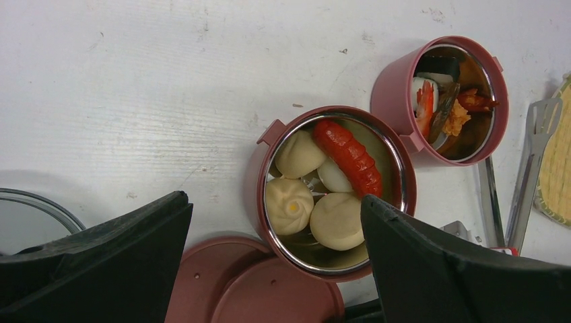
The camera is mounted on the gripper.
(1) Along the direction of approach, how far does the food near (288, 194) lie ahead of the tips, in cm? Roughly is fine. Say it as you would aloud.
Solution: seven centimetres
(2) Is the pointing axis of your fingers within 4 centimetres of the food near (288, 194)? Write 1 for yes and 0 for no.
Solution: 0
